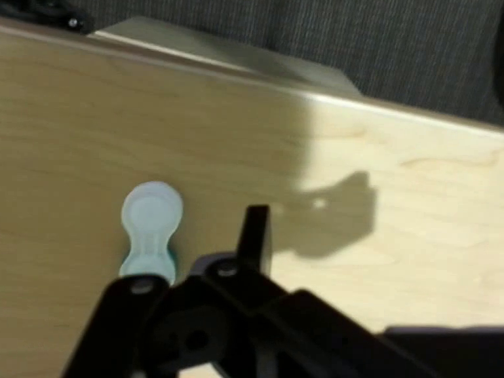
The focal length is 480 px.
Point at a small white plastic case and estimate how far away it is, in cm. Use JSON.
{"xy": [151, 209], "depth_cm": 26.2}
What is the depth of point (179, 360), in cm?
11.2
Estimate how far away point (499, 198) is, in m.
0.29
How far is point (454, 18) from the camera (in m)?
1.00
